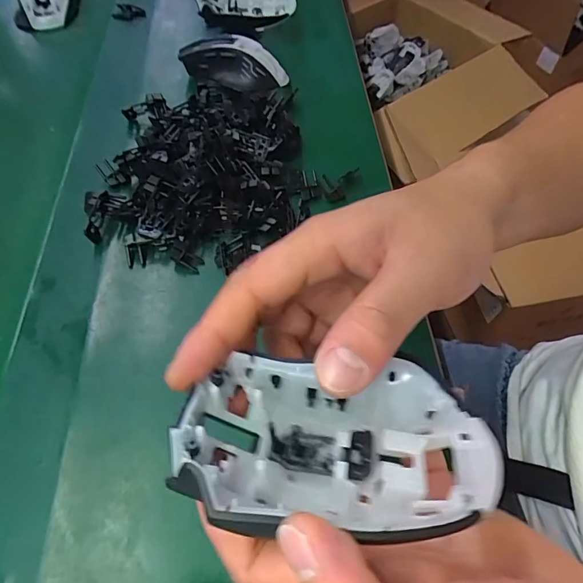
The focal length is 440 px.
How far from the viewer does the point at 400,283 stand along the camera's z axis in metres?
0.176

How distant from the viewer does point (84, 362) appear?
11.98 inches

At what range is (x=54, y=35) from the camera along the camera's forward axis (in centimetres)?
53.7

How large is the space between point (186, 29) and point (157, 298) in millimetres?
376

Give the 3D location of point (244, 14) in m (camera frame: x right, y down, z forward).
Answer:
(-0.056, -0.328, 0.524)

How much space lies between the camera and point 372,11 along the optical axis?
1141 millimetres

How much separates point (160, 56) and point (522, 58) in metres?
1.300

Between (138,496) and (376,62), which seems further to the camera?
(376,62)

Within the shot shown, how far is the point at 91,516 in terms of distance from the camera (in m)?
0.254

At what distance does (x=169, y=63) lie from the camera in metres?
0.484

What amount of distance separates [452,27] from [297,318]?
4.261 feet

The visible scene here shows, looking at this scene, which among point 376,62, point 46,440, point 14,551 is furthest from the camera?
point 376,62

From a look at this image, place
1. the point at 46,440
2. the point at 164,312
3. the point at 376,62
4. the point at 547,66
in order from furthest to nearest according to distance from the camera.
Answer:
the point at 547,66, the point at 376,62, the point at 164,312, the point at 46,440

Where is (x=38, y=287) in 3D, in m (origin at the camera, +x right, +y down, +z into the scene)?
(-0.190, -0.003, 0.333)

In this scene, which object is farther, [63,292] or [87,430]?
[63,292]

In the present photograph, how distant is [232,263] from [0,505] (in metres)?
0.209

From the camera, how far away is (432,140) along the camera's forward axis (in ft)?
3.852

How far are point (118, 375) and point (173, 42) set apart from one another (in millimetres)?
412

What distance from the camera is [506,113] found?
3.910 feet

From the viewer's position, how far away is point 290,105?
0.456 meters

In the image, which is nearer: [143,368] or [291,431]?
[291,431]

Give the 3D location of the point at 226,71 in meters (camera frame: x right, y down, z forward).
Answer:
(-0.066, -0.221, 0.446)

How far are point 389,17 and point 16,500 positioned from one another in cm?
129.0
